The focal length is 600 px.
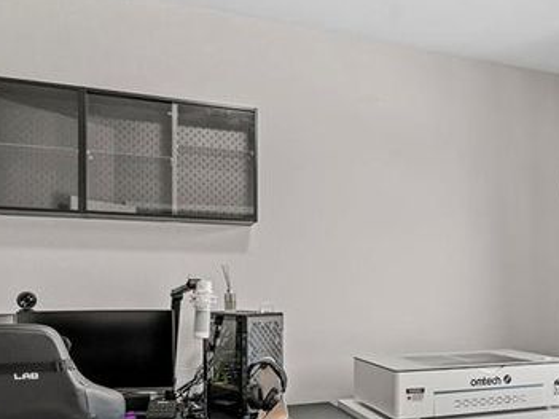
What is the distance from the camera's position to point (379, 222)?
3.24m

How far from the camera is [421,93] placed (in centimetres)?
341

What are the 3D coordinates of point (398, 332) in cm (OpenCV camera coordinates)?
(67, 68, 319)

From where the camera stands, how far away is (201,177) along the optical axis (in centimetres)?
284

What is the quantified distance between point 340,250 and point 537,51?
1600 mm

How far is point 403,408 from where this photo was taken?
7.93 ft

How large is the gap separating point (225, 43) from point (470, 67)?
1.40 metres

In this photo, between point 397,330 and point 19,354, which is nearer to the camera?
point 19,354

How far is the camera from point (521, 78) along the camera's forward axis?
11.8 feet

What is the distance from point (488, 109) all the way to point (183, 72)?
1.71 m

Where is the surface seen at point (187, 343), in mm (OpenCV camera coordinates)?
(-408, 644, 2914)

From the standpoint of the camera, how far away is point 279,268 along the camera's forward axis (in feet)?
10.0

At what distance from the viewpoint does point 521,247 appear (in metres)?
3.47

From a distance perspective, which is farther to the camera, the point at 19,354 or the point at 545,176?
the point at 545,176

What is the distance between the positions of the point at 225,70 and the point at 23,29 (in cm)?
85

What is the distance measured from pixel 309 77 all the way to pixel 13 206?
1.50 metres

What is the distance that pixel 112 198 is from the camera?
2744 mm

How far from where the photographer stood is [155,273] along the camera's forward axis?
293 centimetres

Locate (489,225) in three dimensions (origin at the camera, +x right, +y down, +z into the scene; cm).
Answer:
(126, 10, 343)

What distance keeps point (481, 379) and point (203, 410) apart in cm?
122
